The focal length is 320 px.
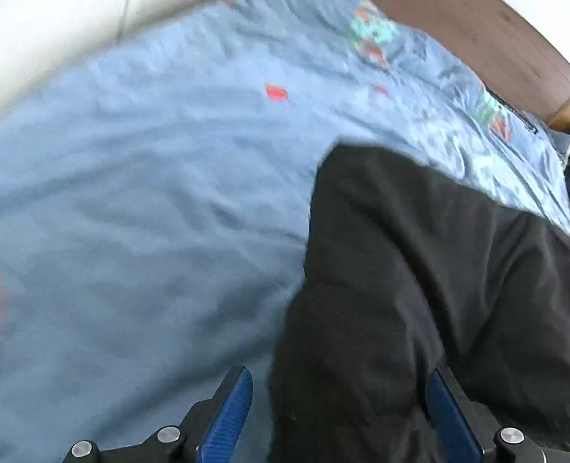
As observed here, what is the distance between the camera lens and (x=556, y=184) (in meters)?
0.915

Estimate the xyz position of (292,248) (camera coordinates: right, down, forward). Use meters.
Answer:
(0.007, 0.014, 0.274)

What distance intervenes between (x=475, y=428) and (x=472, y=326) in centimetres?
8.8

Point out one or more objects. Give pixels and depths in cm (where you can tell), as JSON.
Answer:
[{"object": "large black garment", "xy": [463, 308], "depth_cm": 13.6}, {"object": "wooden headboard", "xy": [463, 22]}, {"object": "blue bed cover", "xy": [126, 183], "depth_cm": 25.9}]

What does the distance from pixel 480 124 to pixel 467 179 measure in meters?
0.489

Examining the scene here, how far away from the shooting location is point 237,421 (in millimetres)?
87

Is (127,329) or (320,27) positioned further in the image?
(320,27)

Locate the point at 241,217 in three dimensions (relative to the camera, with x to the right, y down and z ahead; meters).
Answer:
(-0.038, -0.012, 0.277)

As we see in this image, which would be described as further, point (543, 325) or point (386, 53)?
point (386, 53)

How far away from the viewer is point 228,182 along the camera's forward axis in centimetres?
29.8

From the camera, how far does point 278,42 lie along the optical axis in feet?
2.013

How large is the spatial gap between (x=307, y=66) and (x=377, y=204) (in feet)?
1.682

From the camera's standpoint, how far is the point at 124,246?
0.734 feet

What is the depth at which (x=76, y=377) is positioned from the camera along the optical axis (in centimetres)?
15.4

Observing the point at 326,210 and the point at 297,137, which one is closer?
the point at 326,210

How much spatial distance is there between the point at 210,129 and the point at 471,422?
346 mm

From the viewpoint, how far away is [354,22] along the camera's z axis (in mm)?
866

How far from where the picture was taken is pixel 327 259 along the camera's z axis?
0.486 ft
